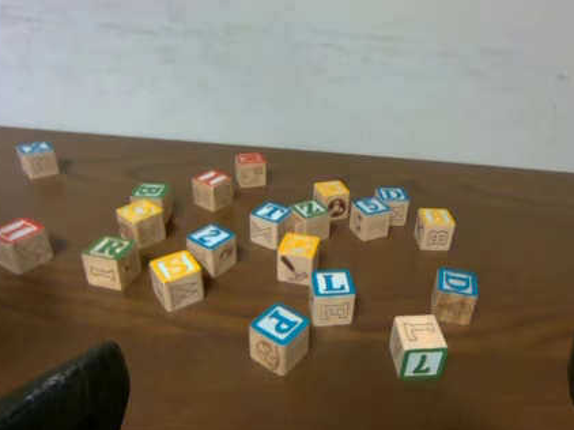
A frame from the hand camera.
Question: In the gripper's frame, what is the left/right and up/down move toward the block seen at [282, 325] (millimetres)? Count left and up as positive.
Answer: 42, -109

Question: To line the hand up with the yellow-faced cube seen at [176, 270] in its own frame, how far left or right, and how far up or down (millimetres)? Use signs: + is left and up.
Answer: 128, -99

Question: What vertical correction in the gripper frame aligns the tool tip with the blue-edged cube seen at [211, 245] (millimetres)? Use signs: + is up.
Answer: -95

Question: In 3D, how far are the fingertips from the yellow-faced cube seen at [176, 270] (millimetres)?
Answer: 267

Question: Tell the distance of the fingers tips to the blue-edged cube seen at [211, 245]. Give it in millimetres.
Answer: 285

